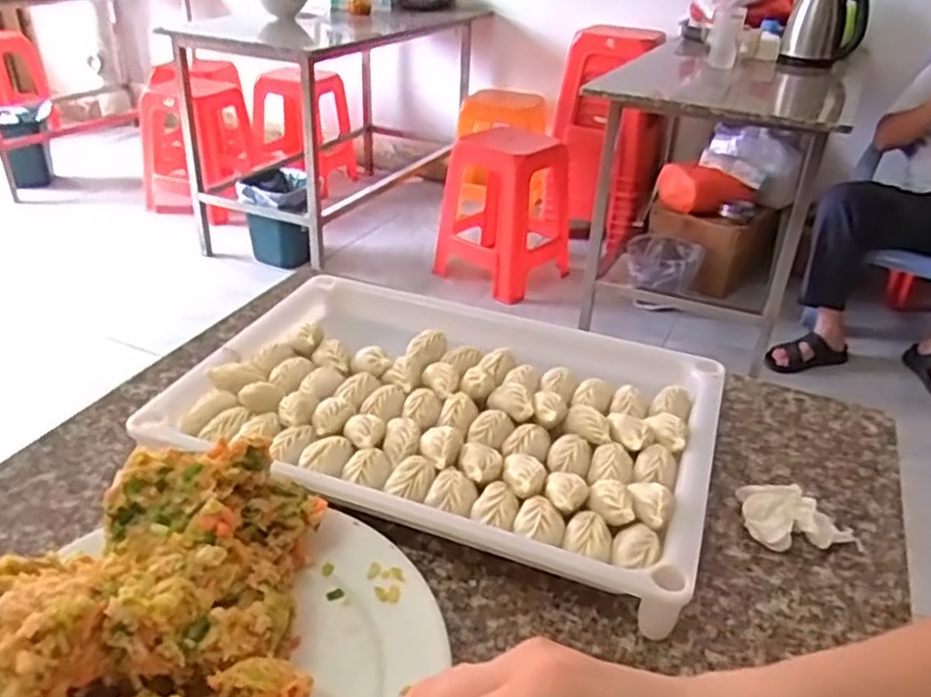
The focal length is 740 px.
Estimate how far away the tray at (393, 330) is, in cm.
56.8
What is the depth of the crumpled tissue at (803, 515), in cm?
49.7
